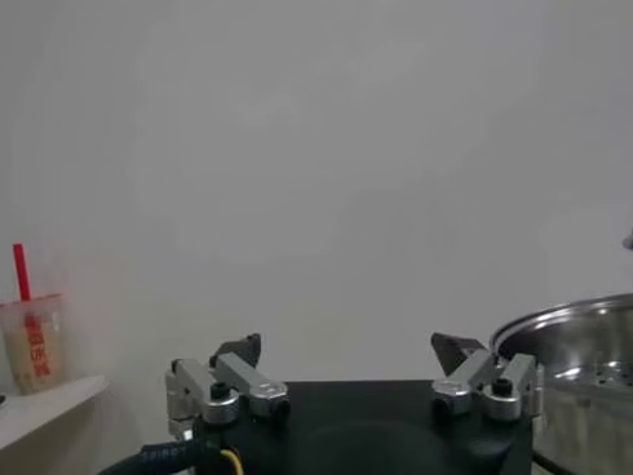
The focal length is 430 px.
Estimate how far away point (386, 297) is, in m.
0.648
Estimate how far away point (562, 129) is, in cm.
62.1
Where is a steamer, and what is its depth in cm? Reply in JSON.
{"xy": [632, 338], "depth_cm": 45.0}
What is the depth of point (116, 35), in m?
0.678
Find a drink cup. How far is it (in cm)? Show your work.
Position in the image: (31, 338)
Edge pixels: (14, 262), (52, 386)
Size in the image = √((52 − 14)² + (386 − 262)²) = 130 px
True size ≈ 20.1 cm
Distance from the camera = focal length × true size / size in the image = 430 × 20.1 / 130 = 66.5 cm
